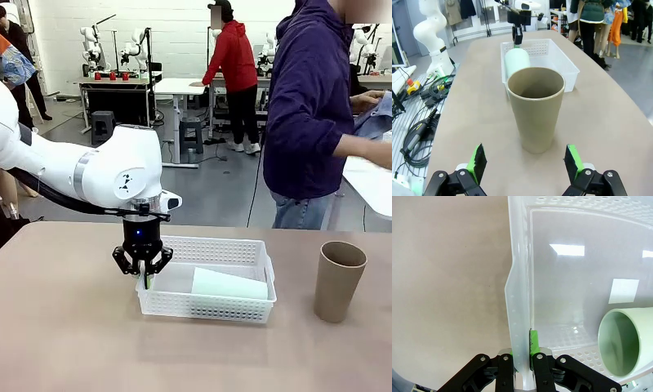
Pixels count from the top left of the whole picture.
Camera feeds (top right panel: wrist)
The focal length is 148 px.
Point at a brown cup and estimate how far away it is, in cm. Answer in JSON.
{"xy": [534, 110], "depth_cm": 19.7}
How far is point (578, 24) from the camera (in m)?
1.632
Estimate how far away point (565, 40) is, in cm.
77.3
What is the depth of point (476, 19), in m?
3.299
